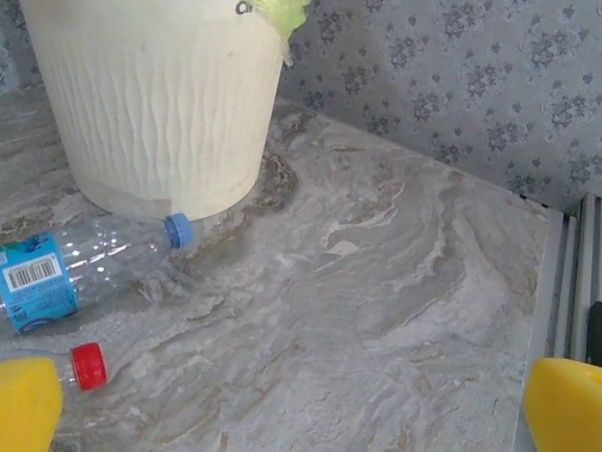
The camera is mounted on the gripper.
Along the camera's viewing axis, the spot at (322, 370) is 40.1 cm out.
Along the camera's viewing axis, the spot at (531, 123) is 64.3 cm out.
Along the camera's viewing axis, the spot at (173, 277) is 44.3 cm out.
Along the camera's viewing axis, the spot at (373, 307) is 45.8 cm out.
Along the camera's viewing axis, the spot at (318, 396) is 38.4 cm out.
